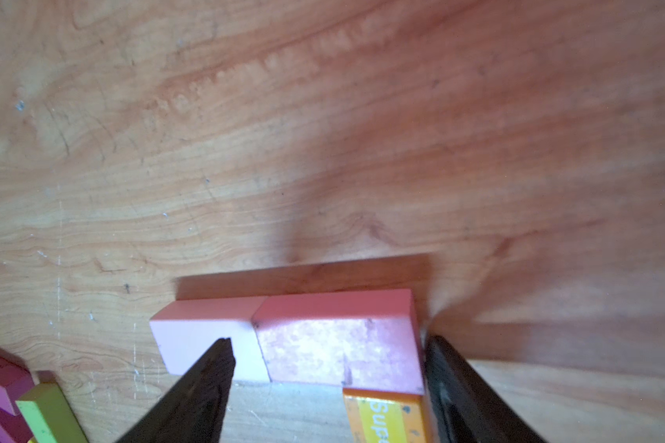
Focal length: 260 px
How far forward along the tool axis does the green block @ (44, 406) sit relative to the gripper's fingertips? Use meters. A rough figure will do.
approximately 0.05 meters
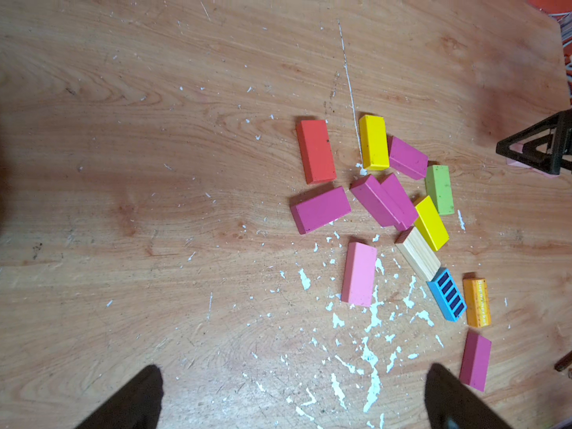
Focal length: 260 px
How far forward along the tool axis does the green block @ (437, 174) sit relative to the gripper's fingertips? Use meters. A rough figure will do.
approximately 0.27 meters
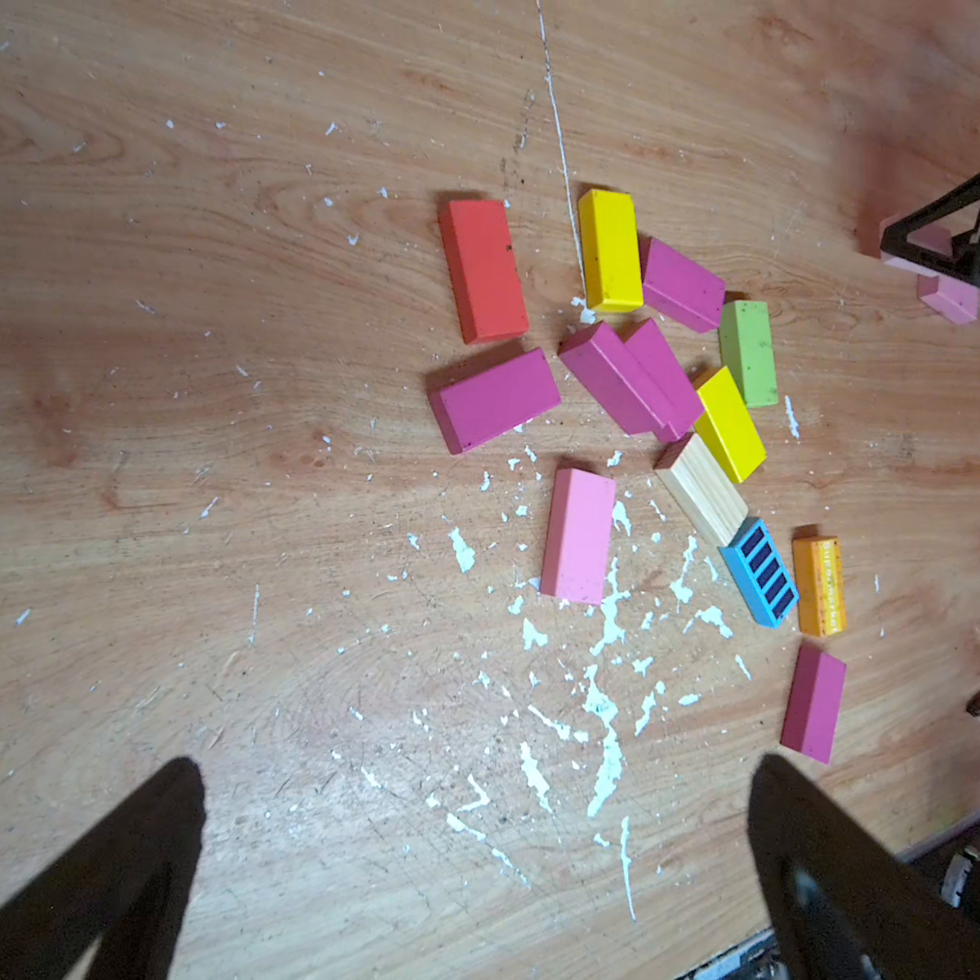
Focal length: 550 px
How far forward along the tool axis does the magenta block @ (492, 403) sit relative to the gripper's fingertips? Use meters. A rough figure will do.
approximately 0.18 meters
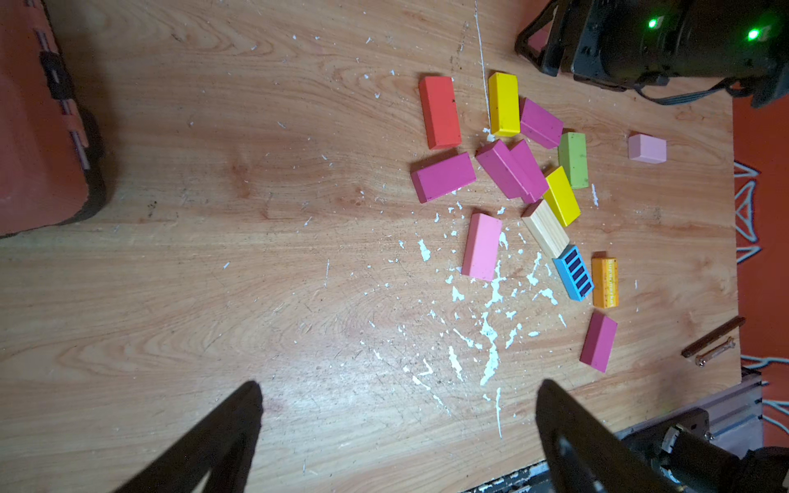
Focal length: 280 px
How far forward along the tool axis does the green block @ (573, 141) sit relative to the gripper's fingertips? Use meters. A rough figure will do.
approximately 0.27 meters
